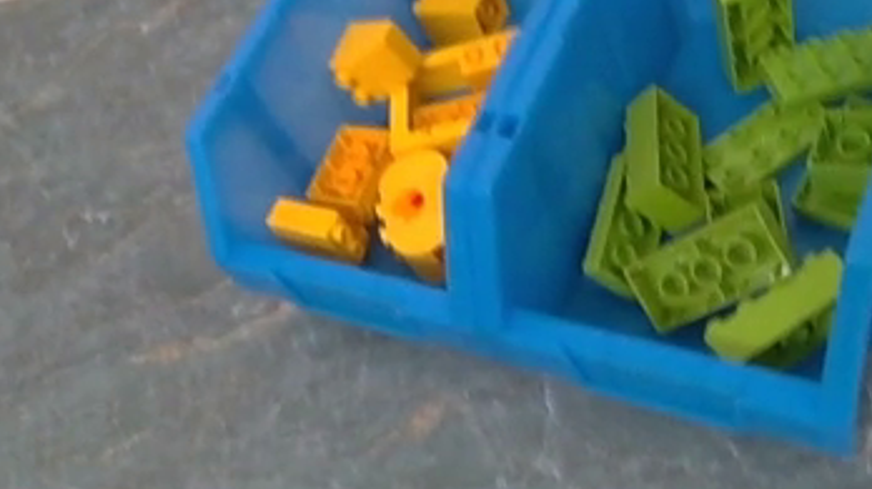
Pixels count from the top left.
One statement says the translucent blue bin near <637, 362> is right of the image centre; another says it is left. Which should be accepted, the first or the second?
the first
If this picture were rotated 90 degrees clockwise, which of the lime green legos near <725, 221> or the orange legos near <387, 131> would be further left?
the lime green legos
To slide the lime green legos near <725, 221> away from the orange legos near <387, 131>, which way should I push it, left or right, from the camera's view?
right
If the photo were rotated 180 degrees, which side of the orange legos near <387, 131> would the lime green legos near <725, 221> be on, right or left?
left
